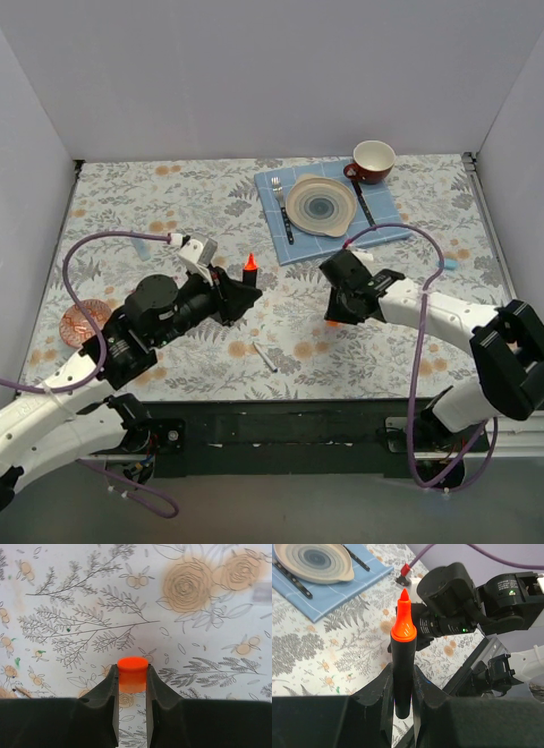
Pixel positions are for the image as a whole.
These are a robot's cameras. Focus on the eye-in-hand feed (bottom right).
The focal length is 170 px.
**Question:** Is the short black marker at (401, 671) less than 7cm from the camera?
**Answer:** no

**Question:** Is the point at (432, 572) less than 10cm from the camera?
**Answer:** no

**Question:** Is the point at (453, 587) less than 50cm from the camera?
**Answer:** yes

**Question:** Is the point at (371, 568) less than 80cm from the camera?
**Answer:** yes

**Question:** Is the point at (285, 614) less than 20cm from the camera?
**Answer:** no

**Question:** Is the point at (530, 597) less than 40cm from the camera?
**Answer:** yes

